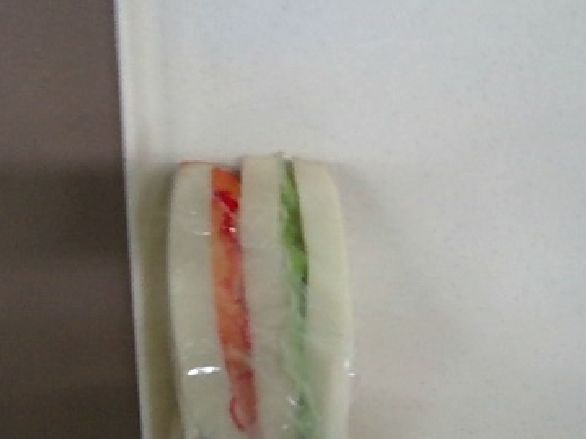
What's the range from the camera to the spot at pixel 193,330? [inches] That's 6.4in.
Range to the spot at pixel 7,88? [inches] Around 8.2in.
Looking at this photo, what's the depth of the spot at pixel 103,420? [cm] Roughly 22.5cm from the viewpoint.
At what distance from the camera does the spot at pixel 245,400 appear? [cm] The depth is 15.3cm.
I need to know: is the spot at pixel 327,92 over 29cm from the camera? No.
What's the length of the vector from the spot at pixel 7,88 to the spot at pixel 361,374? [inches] Close to 5.9in.
